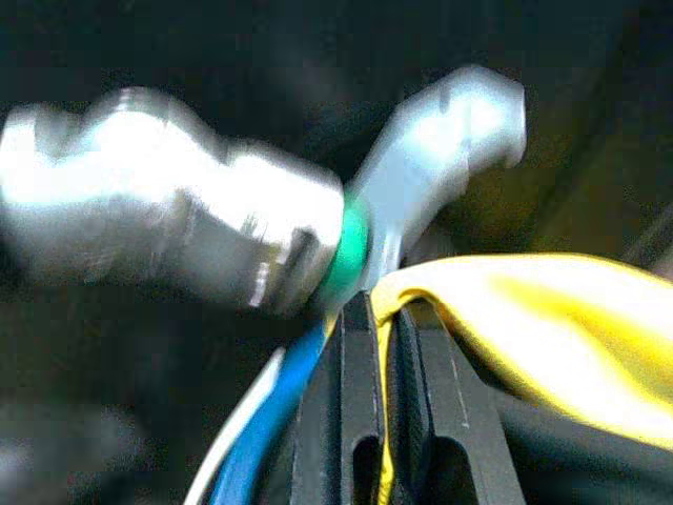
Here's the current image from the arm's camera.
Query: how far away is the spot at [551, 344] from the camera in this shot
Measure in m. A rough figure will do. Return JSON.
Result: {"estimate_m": 0.10}
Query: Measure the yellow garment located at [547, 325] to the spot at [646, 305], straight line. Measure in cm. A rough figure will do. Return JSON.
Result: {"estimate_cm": 2}
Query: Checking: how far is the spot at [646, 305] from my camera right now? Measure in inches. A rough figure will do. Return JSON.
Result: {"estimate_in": 4}
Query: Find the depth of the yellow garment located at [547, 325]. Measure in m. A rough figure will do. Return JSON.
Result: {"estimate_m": 0.10}
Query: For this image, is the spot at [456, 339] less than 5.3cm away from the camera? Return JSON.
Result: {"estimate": false}
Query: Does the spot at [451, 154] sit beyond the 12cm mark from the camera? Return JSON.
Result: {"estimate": true}
